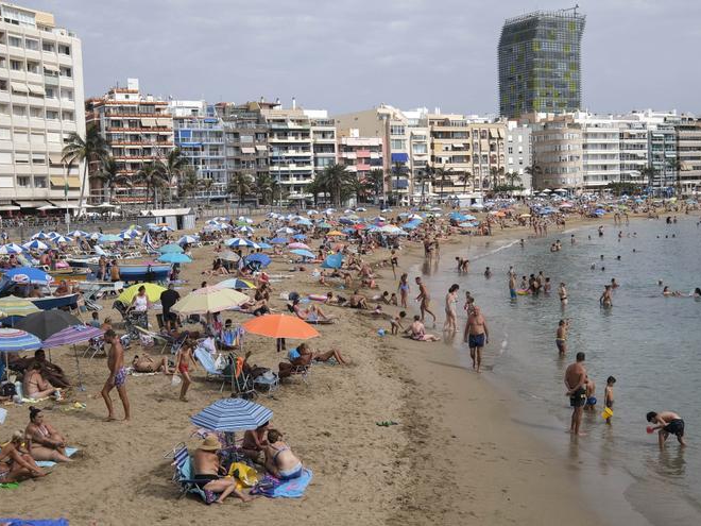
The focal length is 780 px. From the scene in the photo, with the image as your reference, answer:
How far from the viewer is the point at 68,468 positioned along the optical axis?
30.5ft

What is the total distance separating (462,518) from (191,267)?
83.7 ft

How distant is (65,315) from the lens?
12943 mm

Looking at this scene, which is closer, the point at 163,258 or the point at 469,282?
the point at 163,258

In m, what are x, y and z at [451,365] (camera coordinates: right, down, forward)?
(2.32, 2.33, 17.71)

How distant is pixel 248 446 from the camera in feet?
30.6

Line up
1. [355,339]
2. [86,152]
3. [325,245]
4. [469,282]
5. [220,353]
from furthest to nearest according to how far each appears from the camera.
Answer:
[86,152] > [325,245] > [469,282] > [355,339] > [220,353]

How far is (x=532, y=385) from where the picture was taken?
1627 cm

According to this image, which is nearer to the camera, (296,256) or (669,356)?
(669,356)

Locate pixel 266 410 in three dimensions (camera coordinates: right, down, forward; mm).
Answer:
(-995, 1744, 9218)

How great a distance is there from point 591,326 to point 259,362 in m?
12.5

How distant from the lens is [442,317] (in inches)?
977

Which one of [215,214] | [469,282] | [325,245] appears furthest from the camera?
[215,214]

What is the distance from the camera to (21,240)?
135 feet

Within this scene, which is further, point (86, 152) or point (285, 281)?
point (86, 152)

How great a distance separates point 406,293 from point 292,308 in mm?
6736

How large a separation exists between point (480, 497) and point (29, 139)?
2397 inches

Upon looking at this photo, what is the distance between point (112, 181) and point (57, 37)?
41.0 ft

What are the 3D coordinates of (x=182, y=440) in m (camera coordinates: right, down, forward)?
(-2.24, 2.37, 10.43)

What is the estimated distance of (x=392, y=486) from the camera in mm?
9616

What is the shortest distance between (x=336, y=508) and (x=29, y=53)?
62.7 meters

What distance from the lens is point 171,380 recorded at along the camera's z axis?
13284mm

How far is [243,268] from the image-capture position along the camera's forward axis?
95.1 feet
